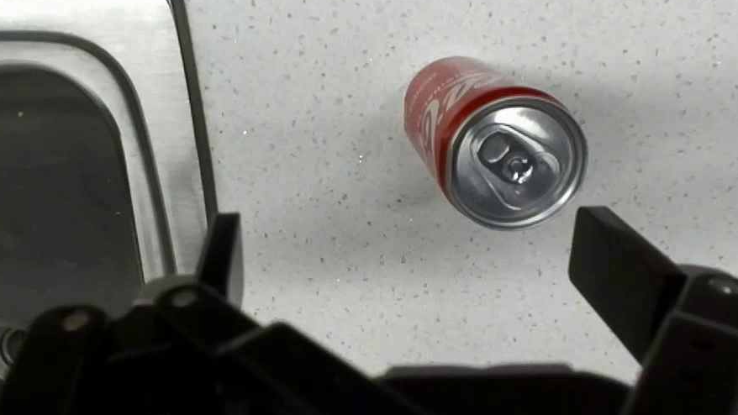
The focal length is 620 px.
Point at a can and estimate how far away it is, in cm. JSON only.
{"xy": [492, 131], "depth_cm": 24.0}
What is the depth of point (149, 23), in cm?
32.9
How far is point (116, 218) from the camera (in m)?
0.46
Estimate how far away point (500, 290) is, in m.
0.38
